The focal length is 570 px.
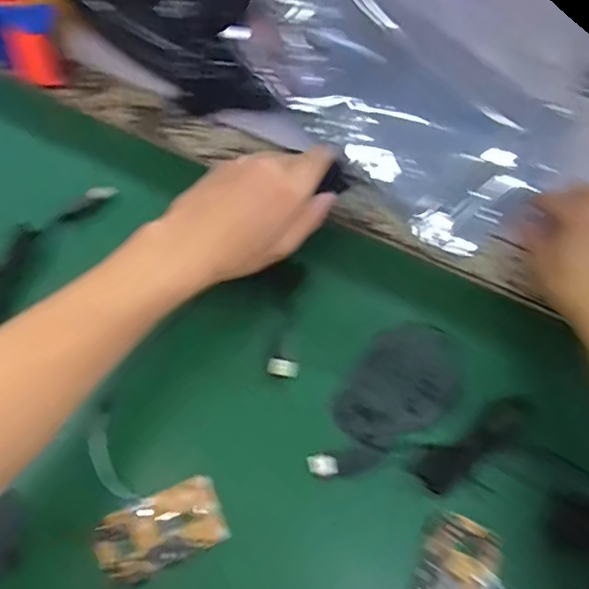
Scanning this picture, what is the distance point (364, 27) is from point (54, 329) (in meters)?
0.39

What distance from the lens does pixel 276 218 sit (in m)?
0.40

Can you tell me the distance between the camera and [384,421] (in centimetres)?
43.7

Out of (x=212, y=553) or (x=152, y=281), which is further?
(x=212, y=553)

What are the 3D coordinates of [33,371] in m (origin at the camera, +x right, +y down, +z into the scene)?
(-0.140, 0.041, 0.309)

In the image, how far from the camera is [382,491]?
1.455 ft

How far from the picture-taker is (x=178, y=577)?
1.542 ft

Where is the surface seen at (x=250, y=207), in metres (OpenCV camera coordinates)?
(-0.030, -0.059, 0.390)

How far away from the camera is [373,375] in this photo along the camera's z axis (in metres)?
0.45

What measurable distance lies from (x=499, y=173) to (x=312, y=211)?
0.19m

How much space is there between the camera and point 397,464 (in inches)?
17.18

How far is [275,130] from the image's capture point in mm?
548

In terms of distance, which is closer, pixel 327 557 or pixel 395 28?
pixel 327 557

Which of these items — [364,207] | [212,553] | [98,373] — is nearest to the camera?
[98,373]

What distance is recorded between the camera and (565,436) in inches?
17.53

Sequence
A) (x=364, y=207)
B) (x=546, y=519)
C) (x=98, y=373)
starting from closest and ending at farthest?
1. (x=98, y=373)
2. (x=546, y=519)
3. (x=364, y=207)

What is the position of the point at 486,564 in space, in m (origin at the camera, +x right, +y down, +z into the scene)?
(0.130, 0.184, 0.395)

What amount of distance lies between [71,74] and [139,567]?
45.6cm

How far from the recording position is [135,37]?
59.5 centimetres

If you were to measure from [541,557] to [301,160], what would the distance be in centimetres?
32.5
